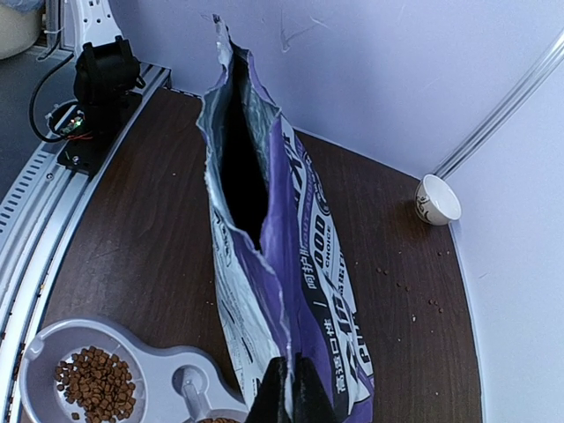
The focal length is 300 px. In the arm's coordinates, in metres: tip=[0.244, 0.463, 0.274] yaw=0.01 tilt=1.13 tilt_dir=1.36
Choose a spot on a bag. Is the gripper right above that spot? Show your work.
Bag: at (286, 306)
Where the gripper would land: (201, 391)
Offset right in the picture ≈ -0.011 m, ignoring height (the point only appears right of the landing spot because of the viewpoint)
Offset up in the picture ≈ 0.014 m
Picture right, in the arm's axes = (cos(yaw), sin(yaw)) = (cos(0.01), sin(0.01)) = (1.000, 0.010)
Picture up, in the arm's axes = (-sin(yaw), cos(yaw)) = (-0.010, 1.000)
Move = offset right × picture right + offset up × picture up = -0.011 × (1.000, 0.010) + 0.014 × (-0.010, 1.000) = (-0.011, 0.014) m
New position = tip + move = (0.244, 0.463) + (-0.011, 0.014) = (0.233, 0.477) m
Length of the move = √((-0.011)² + 0.014²) = 0.018 m
Lined up (within 0.02 m)? 0.018 < 0.02, so yes
